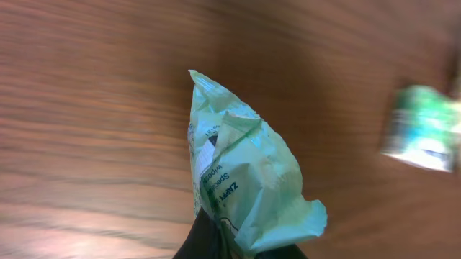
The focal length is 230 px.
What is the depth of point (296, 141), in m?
0.219
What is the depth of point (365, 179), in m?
0.245
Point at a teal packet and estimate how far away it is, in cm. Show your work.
Position in the image: (420, 139)
Edges: (415, 165), (436, 91)
Apparent span = sqrt((436 - 415)**2 + (165 - 91)**2) = 77 px
Physical span ~ 8.5 cm
Distance = focal length * physical span / apparent span = 230 * 8.5 / 77 = 25.4 cm
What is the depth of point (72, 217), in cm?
16.0
